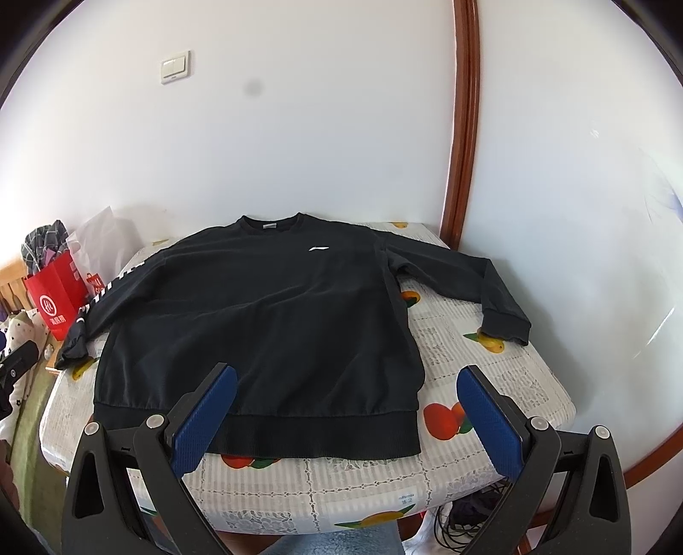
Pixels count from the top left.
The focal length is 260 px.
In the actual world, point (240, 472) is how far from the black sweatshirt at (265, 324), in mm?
roughly 217mm
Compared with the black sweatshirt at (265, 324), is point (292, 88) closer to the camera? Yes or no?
no
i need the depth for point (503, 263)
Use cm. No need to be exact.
Depth: 60cm.
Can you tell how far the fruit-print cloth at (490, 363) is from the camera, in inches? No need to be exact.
It's about 14in away.
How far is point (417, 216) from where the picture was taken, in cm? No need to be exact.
80cm, roughly.
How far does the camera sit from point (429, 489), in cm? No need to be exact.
I'd estimate 21cm.
